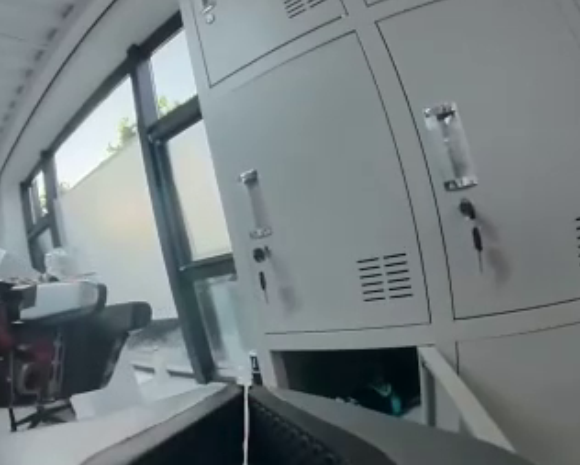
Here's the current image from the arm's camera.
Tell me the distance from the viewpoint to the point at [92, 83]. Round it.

It's about 67 in away.

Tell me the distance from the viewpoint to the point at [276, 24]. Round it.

It's about 16 in away.

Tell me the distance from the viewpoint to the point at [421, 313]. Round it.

It's about 14 in away.

